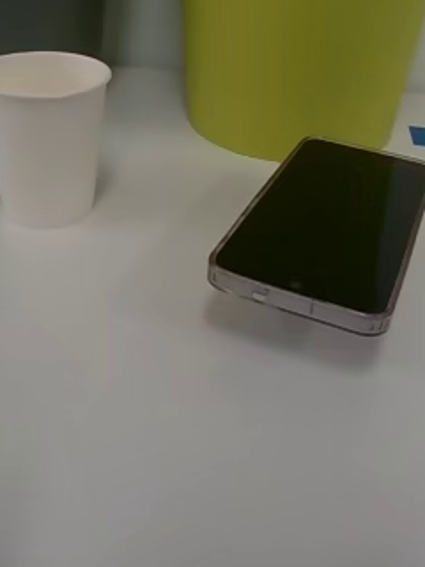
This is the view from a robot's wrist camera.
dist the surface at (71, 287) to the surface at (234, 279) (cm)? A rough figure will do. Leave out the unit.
9

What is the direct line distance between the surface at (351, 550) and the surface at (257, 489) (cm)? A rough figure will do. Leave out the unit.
4

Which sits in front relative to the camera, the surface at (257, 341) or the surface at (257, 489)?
surface at (257, 489)

